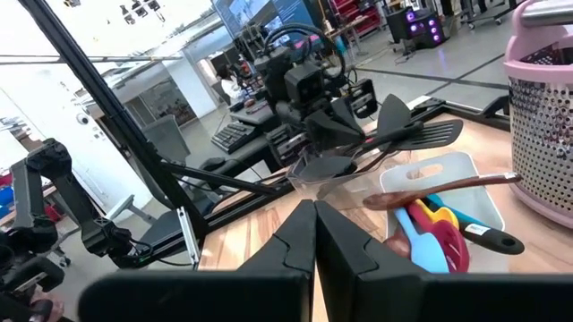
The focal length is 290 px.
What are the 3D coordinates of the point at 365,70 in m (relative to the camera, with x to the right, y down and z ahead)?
(1.491, -1.742, 5.493)

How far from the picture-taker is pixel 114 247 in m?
0.813

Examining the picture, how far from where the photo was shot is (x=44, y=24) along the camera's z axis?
60.3cm

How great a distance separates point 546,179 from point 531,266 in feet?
0.347

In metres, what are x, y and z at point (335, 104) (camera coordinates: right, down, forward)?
(0.069, -0.083, 0.418)

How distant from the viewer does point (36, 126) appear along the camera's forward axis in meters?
3.576

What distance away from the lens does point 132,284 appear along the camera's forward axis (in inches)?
1.40

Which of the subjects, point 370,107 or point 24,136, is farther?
point 24,136

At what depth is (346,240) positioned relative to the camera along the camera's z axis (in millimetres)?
72

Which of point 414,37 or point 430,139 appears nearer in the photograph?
point 430,139

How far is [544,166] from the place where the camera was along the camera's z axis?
34.5 cm

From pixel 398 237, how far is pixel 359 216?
21.8cm

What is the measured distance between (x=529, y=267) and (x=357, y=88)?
0.314m

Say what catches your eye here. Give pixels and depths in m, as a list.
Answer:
- slotted turner [421, 134]: 0.481 m
- white tub [448, 170]: 0.458 m

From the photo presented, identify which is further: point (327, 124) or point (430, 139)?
point (430, 139)

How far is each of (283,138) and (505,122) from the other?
468mm

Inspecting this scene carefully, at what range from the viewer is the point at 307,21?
0.926m

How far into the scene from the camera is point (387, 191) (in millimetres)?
489
